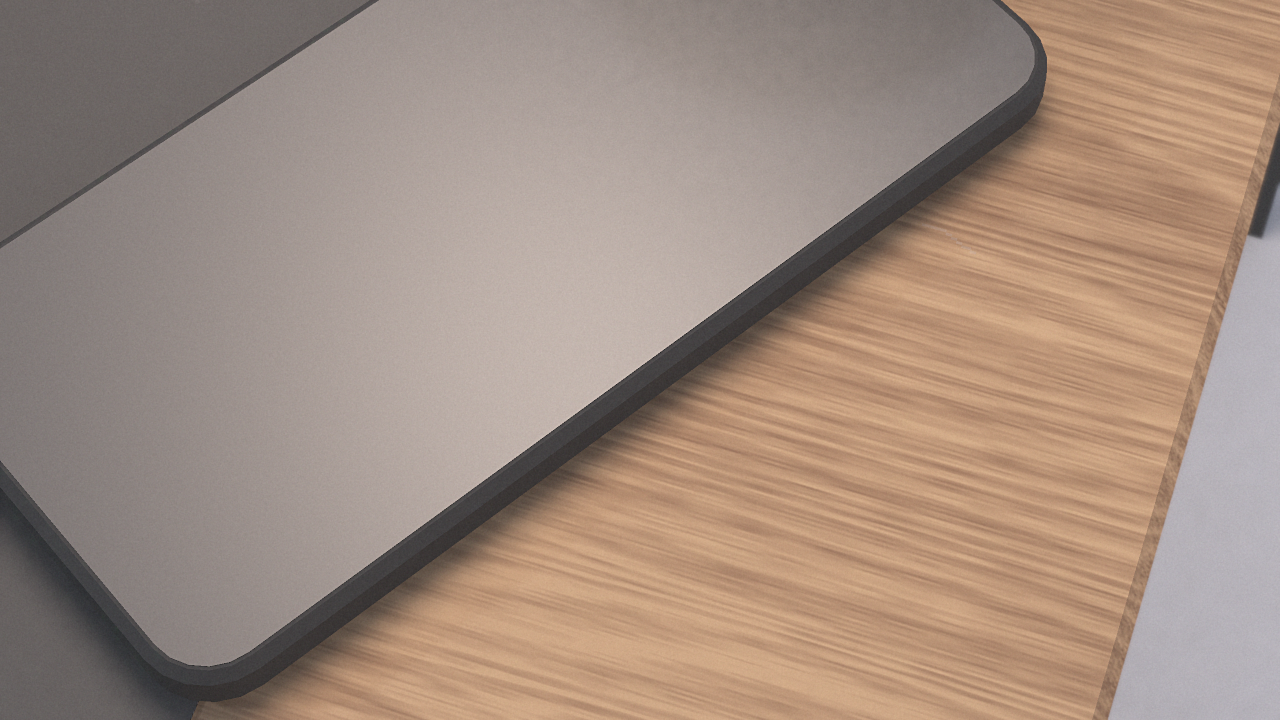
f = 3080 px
Measured from the camera, the point at 175,177 is 0.435 m away.
Looking through the camera, the point at 162,421 is about 0.415 m away.
The depth of the point at 624,506 is 0.417 m.
